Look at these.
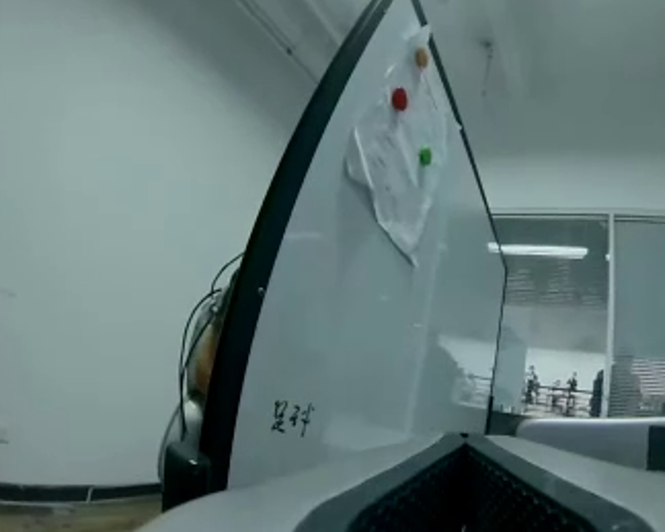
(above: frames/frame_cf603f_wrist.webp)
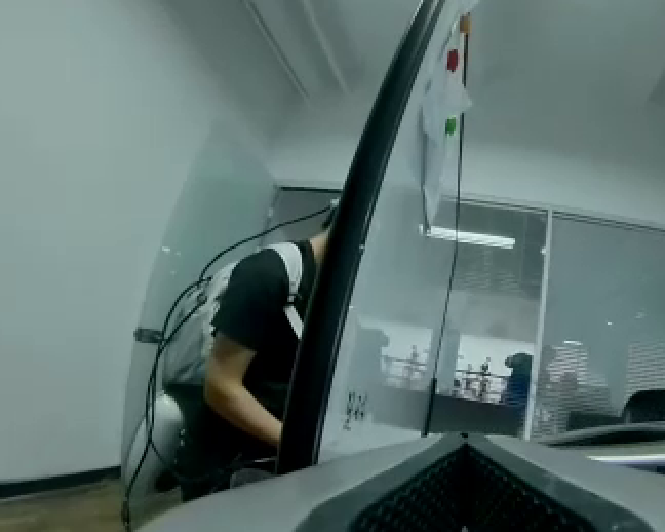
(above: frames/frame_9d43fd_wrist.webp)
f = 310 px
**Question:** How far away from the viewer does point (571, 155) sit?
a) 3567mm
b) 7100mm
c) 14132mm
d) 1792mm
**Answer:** d

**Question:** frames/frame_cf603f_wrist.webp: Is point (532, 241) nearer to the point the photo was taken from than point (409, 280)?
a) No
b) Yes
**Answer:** a

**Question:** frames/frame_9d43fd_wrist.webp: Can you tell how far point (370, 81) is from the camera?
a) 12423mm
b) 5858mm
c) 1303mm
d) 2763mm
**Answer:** d

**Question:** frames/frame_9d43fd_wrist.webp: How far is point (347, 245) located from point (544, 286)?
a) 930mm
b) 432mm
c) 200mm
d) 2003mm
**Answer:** d

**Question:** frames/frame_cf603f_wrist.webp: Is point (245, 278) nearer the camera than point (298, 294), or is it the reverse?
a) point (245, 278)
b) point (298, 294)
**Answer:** a

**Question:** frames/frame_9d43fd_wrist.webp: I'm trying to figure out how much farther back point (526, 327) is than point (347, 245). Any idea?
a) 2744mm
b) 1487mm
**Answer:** b

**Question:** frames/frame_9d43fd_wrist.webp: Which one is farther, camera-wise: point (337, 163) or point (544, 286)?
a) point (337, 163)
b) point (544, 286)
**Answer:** a

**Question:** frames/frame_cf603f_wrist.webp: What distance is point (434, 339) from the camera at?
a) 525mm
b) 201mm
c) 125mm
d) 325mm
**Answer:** a

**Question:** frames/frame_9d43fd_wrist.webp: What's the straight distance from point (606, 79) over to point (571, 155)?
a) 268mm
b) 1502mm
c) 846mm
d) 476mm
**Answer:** c

